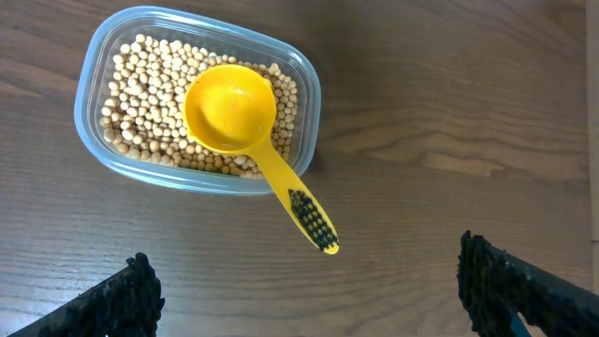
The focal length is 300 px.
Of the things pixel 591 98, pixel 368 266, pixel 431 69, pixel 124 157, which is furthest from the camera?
pixel 591 98

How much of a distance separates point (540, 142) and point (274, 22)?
0.39m

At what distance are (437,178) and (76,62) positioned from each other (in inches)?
14.78

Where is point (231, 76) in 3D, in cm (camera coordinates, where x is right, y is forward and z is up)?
(-4.8, 22.4, 6.7)

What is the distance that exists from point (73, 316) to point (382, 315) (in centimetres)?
30.5

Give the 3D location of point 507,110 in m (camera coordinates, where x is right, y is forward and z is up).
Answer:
(0.280, 0.398, 0.074)

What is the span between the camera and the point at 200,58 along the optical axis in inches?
9.07

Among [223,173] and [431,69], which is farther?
[431,69]

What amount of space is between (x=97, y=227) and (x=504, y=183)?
450mm

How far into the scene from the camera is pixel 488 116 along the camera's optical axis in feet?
1.27

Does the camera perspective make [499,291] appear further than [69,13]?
No

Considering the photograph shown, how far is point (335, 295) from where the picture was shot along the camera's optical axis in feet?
0.97

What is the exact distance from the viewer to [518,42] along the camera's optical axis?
0.42 m

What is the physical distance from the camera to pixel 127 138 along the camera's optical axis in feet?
0.68

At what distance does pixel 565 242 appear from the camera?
405 mm

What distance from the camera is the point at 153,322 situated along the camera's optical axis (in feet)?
0.30

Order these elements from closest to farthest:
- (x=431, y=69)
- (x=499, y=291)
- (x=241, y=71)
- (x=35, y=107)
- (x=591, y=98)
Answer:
(x=499, y=291)
(x=241, y=71)
(x=35, y=107)
(x=431, y=69)
(x=591, y=98)

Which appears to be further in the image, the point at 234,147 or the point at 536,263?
the point at 536,263

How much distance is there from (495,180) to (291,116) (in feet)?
0.96

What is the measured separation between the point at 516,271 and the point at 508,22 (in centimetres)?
47.8

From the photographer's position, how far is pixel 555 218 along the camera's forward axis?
0.41m

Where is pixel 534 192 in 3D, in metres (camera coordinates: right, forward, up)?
(0.316, 0.399, -0.034)

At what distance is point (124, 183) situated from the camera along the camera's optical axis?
25.3 centimetres
